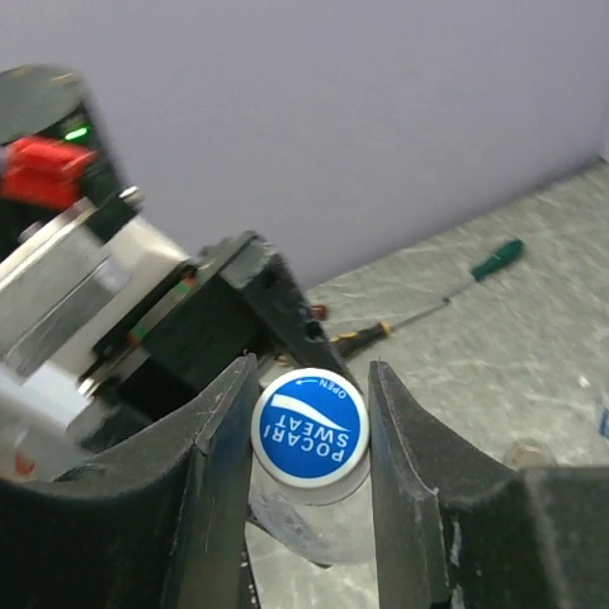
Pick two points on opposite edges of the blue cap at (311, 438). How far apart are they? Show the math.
Actual size: about 2.8 cm
Opposite edges: (311, 368), (311, 489)
Apparent size = 489 - 368 = 121 px
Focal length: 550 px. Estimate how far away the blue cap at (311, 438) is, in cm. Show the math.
Distance = focal length * actual size / apparent size = 550 * 2.8 / 121 = 12.7 cm
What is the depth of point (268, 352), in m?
0.256
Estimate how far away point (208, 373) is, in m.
0.230
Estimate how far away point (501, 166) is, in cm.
85.3
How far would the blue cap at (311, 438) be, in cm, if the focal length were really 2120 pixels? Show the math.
Distance = focal length * actual size / apparent size = 2120 * 2.8 / 121 = 49.1 cm
